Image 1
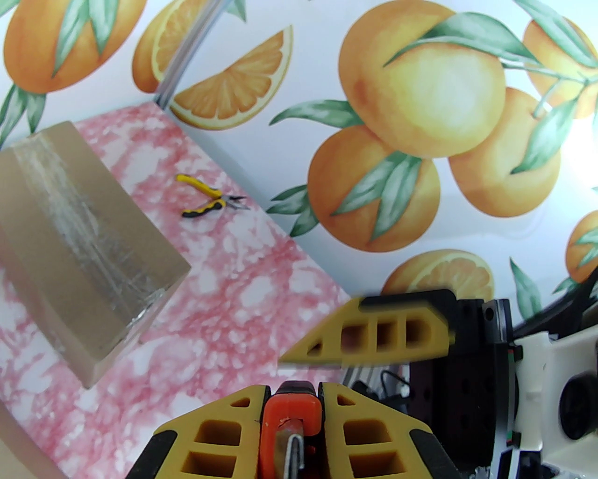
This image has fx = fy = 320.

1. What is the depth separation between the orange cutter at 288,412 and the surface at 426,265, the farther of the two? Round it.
roughly 0.57 m
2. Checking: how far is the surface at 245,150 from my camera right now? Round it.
roughly 0.67 m
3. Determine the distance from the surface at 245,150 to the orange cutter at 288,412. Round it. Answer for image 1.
roughly 0.66 m
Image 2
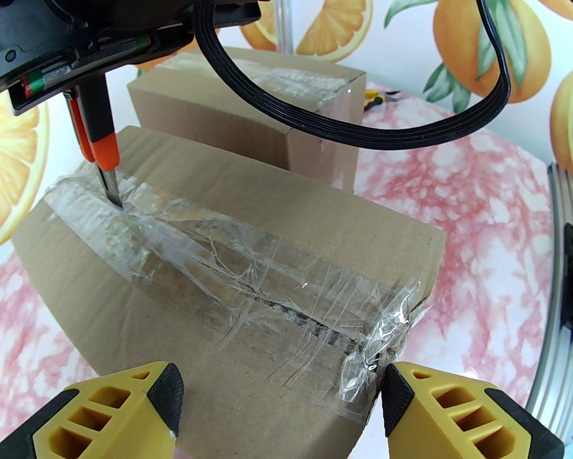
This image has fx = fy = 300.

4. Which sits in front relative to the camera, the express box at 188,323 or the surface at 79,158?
the express box at 188,323
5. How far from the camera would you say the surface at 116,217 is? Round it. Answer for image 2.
roughly 0.15 m
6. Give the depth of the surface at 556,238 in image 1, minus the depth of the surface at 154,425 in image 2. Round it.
0.40 m
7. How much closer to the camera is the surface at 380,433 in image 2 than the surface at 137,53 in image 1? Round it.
0.28 m
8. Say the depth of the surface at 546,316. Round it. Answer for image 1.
roughly 0.53 m
